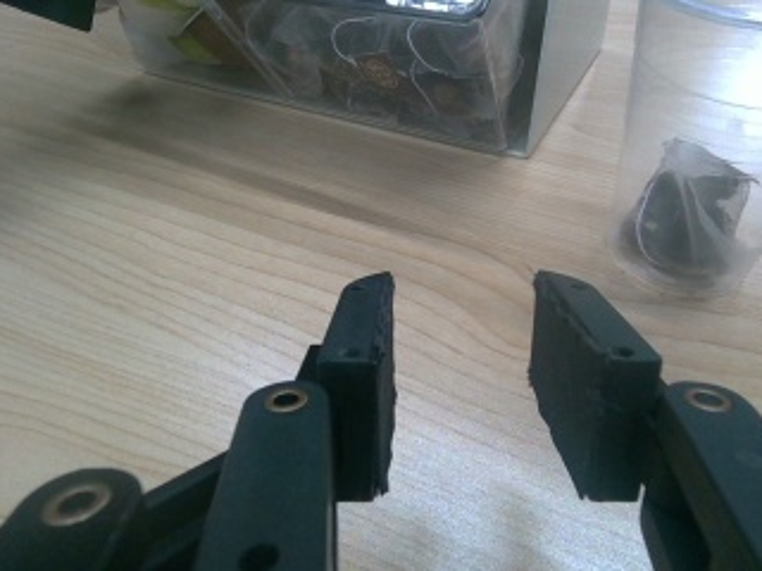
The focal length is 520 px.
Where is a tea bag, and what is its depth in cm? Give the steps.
Pixel: (691, 208)
Edges: (643, 195), (735, 225)
Apparent size = sqrt((735 - 643)**2 + (225 - 195)**2) = 97 px
True size ~ 2.8 cm
Depth = focal length * true size / apparent size = 520 * 2.8 / 97 = 15.0 cm
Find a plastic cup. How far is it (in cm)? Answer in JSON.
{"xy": [748, 132], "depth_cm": 12.8}
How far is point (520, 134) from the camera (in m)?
0.229
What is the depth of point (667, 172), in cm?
15.1
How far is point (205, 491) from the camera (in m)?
0.064
